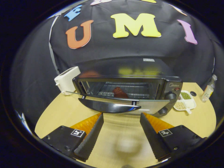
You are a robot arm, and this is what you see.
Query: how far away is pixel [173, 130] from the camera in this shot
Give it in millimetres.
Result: The camera sees pixel [173, 130] at a depth of 50 millimetres.
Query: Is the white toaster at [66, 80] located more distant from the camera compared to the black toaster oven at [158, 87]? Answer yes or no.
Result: yes
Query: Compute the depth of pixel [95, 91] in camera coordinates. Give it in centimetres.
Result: Pixel [95, 91] lies at roughly 35.1 centimetres from the camera.
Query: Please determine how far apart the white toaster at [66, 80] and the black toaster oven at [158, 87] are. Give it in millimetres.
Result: In the real scene, the white toaster at [66, 80] and the black toaster oven at [158, 87] are separated by 514 millimetres, point to point.
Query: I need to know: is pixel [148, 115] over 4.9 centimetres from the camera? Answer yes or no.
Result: yes
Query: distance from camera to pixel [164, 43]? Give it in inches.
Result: In this image, the depth of pixel [164, 43] is roughly 14.3 inches.
